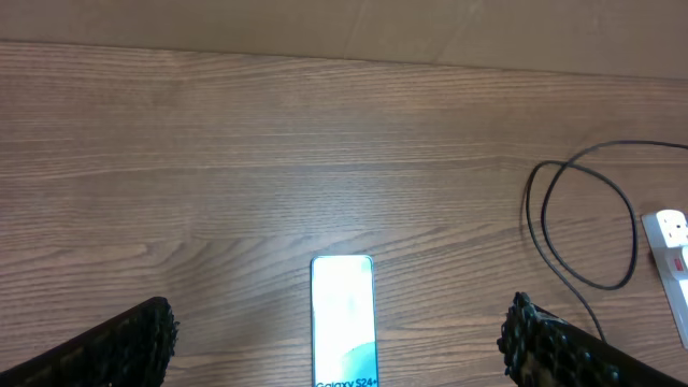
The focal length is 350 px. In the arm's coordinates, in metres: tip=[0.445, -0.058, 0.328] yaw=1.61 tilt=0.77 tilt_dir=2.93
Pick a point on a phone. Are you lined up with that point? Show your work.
Phone: at (342, 286)
Where the gripper would land if lowered vertically: (275, 301)
Offset right in the picture ≈ 0.079 m
Offset up in the picture ≈ 0.018 m
Picture right, in the arm's axes = (cos(yaw), sin(yaw)) = (cos(1.61), sin(1.61)) = (-0.039, 0.999)
Picture up, in the arm's axes = (-sin(yaw), cos(yaw)) = (-0.999, -0.039)
Move = offset right * picture right + offset up * picture up = 0.079 * (-0.039, 0.999) + 0.018 * (-0.999, -0.039) = (-0.021, 0.078) m
New position = tip + move = (0.445, -0.058) + (-0.021, 0.078) = (0.424, 0.020) m
Distance to move = sqrt((-0.021)^2 + 0.078^2) = 0.081 m
Lined up (within 0.02 m)? 0.081 >= 0.02, so no
